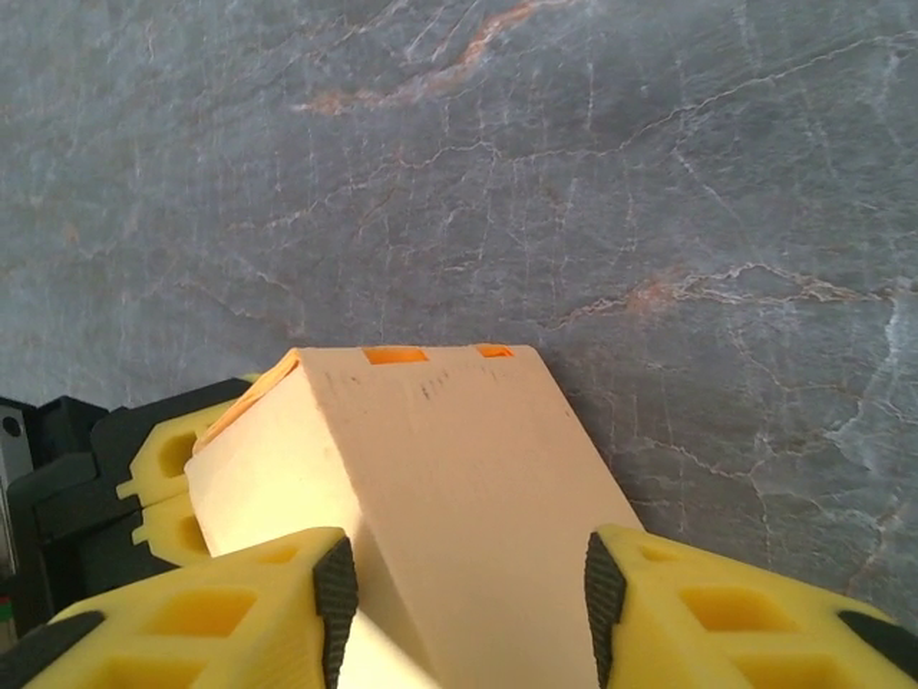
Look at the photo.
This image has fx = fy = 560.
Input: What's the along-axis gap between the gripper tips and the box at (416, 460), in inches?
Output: Along where the gripper points, the separation between its tips and the box at (416, 460) is 0.9 in.
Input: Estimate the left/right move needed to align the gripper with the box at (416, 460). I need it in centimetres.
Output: The arm's lateral step to align the jaws with the box at (416, 460) is 1.0 cm to the left.
